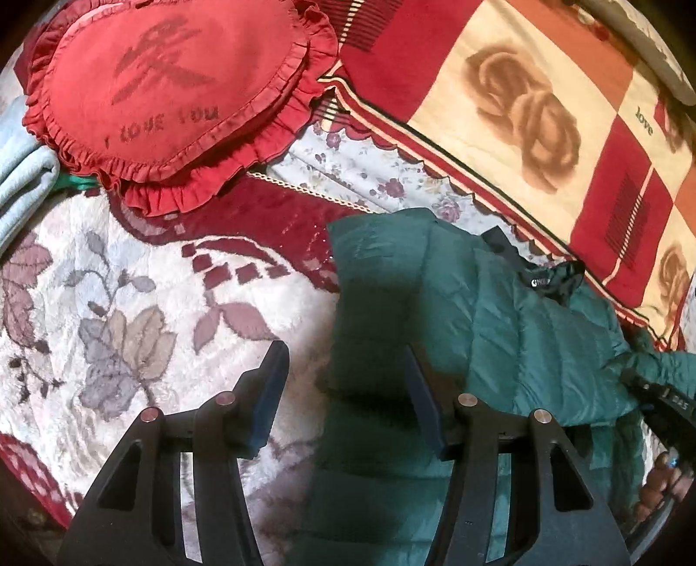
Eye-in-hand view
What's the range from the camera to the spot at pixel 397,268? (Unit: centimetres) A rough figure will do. 19
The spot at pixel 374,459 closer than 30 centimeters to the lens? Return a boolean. True
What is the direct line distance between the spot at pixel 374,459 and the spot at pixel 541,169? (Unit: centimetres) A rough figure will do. 37
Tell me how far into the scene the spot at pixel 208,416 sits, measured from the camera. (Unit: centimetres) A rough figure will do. 7
